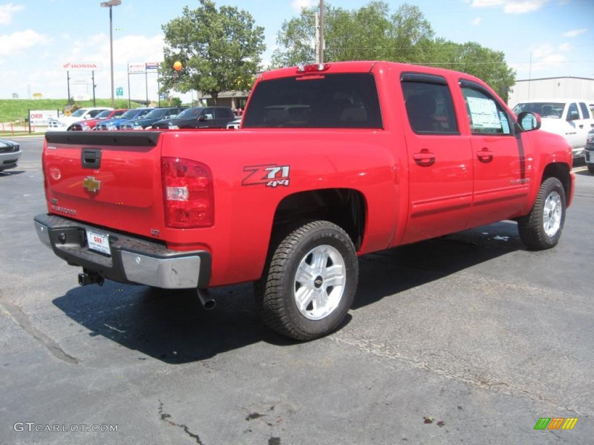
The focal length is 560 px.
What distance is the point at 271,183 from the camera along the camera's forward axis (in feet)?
11.1

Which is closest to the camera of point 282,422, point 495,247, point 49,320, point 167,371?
point 282,422

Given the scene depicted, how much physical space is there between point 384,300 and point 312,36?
5152 cm

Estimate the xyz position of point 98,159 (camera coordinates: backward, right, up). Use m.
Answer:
(-3.57, -1.26, 0.41)

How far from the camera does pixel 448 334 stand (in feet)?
13.1

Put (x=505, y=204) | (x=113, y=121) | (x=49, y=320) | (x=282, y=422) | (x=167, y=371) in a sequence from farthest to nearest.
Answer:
(x=113, y=121), (x=505, y=204), (x=49, y=320), (x=167, y=371), (x=282, y=422)

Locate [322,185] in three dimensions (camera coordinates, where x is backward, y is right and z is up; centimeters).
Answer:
(-367, 17, 24)

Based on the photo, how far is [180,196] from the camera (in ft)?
10.2

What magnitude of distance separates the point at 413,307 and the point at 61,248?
107 inches

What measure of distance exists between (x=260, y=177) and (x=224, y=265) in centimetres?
57

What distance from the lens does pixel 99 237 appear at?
143 inches

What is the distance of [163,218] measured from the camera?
3162 mm

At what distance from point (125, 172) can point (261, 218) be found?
0.86 m

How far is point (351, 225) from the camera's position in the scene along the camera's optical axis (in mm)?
4324

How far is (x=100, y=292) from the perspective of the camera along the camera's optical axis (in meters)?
5.02

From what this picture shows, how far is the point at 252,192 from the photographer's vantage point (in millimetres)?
3299

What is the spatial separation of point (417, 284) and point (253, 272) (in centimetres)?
223

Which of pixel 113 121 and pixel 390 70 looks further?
pixel 113 121

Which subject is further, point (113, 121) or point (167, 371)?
point (113, 121)

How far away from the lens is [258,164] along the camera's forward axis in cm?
332

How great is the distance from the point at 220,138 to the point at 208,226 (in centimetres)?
51

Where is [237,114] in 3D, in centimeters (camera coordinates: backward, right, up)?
(-3591, -382, 694)
